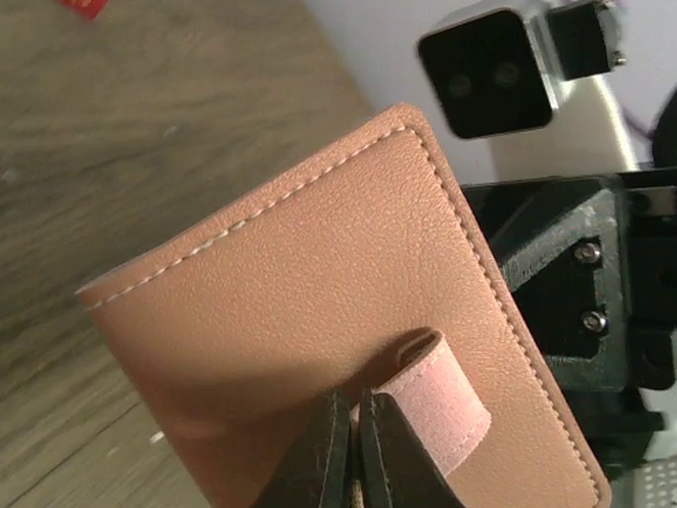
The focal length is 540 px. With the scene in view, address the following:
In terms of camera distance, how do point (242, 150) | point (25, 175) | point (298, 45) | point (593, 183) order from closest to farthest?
point (593, 183) → point (25, 175) → point (242, 150) → point (298, 45)

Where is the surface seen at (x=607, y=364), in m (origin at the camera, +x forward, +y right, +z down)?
(0.161, 0.081, 0.033)

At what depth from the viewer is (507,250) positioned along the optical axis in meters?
0.145

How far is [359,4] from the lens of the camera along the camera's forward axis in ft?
2.202

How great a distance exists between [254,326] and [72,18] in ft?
1.125

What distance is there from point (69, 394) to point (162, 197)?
138 mm

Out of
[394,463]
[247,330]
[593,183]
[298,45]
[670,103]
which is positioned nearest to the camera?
[394,463]

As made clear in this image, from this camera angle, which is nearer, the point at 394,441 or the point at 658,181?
the point at 394,441

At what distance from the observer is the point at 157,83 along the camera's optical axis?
38.6 centimetres

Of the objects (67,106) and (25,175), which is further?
(67,106)

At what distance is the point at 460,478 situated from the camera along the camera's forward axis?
0.115m

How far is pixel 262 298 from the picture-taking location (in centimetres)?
10.2

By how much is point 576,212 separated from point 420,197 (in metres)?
0.068

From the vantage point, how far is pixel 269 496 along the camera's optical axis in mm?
61

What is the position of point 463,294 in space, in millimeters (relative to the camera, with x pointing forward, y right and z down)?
(109, 25, 8)

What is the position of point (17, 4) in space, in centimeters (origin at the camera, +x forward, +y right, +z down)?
(32.4, -19.6, -15.2)

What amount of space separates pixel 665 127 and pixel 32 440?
0.976 ft

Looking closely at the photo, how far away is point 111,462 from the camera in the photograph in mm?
252

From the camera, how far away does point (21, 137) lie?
28.8 centimetres

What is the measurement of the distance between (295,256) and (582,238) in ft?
0.308

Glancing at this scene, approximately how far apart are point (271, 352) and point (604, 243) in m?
0.107

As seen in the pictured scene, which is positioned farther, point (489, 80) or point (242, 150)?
point (242, 150)

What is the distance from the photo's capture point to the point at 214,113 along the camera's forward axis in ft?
1.379
